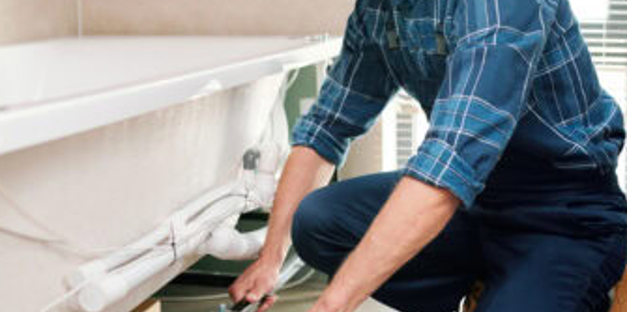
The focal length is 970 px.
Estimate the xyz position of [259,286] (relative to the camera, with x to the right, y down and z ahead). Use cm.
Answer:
(-9, 22, 168)

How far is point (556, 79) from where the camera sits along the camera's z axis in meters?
1.69

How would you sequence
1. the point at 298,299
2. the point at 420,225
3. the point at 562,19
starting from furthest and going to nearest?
the point at 298,299 → the point at 562,19 → the point at 420,225

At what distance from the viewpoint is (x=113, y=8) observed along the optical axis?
10.2 feet

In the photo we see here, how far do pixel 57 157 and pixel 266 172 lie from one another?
2.67 feet

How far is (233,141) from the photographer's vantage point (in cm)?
210

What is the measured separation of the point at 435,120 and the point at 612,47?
1563mm

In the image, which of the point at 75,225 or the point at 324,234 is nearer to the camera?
the point at 75,225

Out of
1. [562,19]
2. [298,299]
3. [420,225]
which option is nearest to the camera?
[420,225]

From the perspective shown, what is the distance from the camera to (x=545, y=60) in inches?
66.0

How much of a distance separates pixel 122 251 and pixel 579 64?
2.81 feet

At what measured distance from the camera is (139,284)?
1688mm

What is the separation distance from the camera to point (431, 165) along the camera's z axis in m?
1.34

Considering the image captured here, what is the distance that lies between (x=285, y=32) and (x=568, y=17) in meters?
1.38

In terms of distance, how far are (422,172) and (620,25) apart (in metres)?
1.65

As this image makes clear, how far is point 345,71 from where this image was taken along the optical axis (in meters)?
1.88

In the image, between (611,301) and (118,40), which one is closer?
(611,301)

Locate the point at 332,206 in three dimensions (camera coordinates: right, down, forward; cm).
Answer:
(4, 10, 199)

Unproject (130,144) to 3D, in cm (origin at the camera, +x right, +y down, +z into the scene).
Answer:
(-31, -2, 166)

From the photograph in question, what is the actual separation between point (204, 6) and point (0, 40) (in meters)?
0.60

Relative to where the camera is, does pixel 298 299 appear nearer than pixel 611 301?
No

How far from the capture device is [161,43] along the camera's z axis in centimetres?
274

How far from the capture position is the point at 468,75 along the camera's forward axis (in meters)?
1.40
